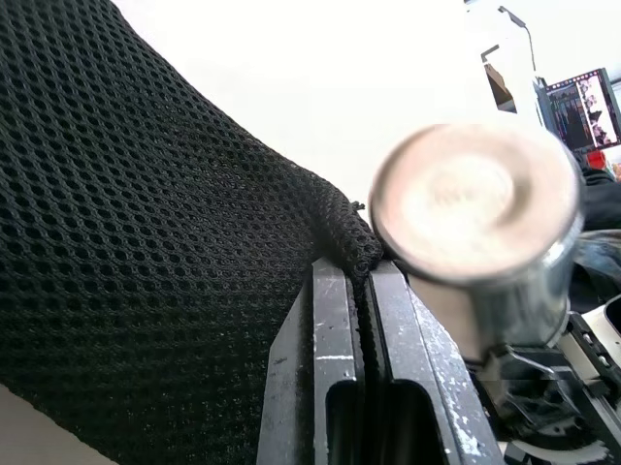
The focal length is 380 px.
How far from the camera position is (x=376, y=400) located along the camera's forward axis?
2.37 inches

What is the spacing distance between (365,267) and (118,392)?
56 mm

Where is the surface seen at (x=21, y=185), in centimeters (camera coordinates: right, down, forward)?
(-6.4, -1.1, 8.4)

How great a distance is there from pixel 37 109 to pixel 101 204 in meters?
0.03

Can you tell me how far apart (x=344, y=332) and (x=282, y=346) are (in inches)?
0.42

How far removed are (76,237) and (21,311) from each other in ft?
0.06

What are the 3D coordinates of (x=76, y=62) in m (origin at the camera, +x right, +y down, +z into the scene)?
(-0.063, -0.047, 0.102)

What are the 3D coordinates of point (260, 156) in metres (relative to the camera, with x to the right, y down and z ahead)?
(-0.015, -0.024, 0.119)

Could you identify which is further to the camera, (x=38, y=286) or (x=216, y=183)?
(x=216, y=183)

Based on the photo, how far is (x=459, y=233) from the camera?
3.46 inches

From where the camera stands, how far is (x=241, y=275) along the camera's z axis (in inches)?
3.87

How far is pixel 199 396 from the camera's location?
0.08m

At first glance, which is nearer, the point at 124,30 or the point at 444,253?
the point at 444,253

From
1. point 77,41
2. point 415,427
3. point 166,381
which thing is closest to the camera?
point 415,427

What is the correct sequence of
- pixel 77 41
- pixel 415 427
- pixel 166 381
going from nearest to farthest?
pixel 415 427 < pixel 166 381 < pixel 77 41

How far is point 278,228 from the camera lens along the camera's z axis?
0.11m

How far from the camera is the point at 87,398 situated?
75 mm

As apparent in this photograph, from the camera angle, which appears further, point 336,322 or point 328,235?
point 328,235

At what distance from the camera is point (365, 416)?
6.1 cm

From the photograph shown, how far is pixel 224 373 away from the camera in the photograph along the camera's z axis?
86 mm

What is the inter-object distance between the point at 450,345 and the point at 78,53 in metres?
0.12

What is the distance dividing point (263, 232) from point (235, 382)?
41 millimetres

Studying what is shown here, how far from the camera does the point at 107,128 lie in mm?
103
